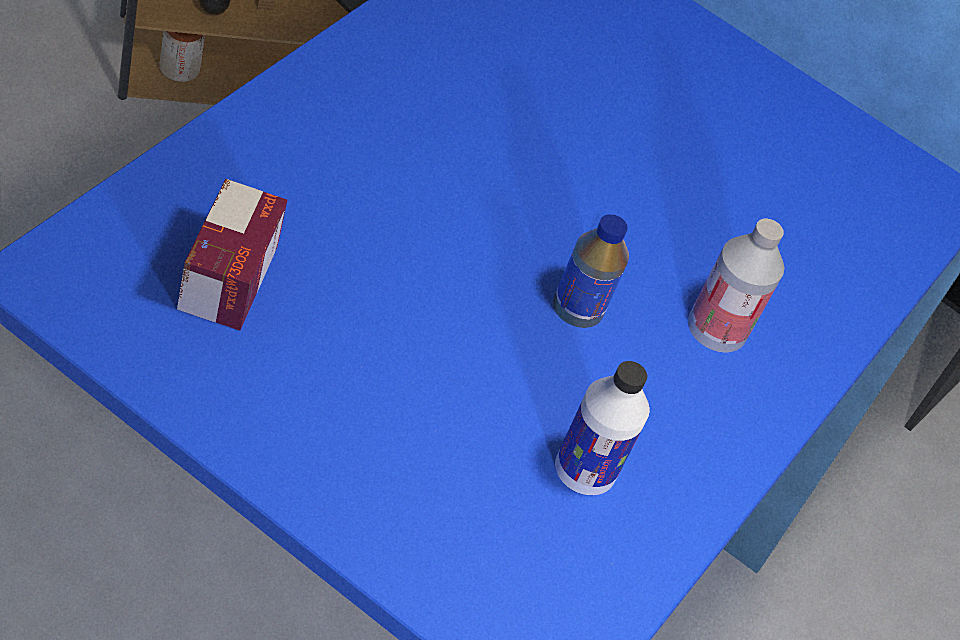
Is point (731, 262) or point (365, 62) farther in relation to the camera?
point (365, 62)

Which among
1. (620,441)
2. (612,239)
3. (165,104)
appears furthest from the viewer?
(165,104)

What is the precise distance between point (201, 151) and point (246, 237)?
209mm

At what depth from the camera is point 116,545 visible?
8.645 ft

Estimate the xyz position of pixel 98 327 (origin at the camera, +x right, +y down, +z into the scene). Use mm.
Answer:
(-383, 8, 1752)

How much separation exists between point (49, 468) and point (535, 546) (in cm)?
121.9

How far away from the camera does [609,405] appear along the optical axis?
1.673m

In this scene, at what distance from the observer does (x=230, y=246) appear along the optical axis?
1.759 meters

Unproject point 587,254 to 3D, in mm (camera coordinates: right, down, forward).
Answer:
(113, -69, 1832)

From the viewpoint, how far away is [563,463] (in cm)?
175.3

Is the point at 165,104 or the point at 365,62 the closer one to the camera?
the point at 365,62

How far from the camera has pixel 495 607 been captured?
5.424 ft

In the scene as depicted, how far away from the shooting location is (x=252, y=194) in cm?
181.0

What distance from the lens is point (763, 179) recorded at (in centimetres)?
212.5

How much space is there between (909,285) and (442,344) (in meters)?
0.595

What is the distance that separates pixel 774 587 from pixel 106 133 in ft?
4.679

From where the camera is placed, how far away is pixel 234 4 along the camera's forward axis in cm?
319.7
